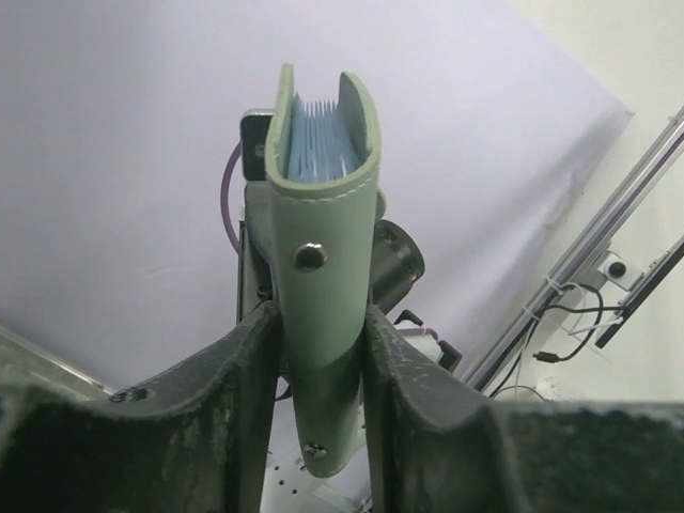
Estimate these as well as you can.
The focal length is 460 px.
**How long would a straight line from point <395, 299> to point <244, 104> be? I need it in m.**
The distance is about 0.483 metres.

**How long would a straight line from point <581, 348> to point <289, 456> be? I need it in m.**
The distance is about 0.426 metres.

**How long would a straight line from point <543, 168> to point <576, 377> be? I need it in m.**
The distance is about 0.449 metres.

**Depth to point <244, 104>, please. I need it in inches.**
It's roughly 27.6 inches from the lens.

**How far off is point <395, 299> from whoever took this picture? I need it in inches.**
The depth is 13.6 inches.

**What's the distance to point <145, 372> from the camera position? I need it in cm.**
About 80.5 centimetres from the camera.

